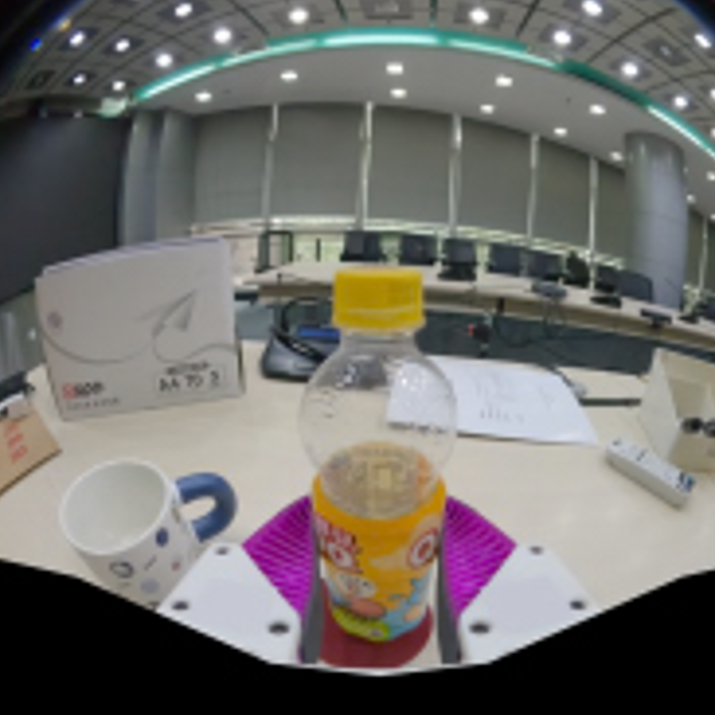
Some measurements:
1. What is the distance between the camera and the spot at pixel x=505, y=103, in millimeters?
3254
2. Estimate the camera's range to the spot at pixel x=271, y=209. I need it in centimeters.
458.8
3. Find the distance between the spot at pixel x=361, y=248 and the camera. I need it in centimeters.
427.8
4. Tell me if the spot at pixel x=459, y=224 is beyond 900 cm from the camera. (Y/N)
N
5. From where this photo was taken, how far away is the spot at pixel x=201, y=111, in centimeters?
370.5
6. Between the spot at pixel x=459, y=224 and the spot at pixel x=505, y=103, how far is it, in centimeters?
208.4
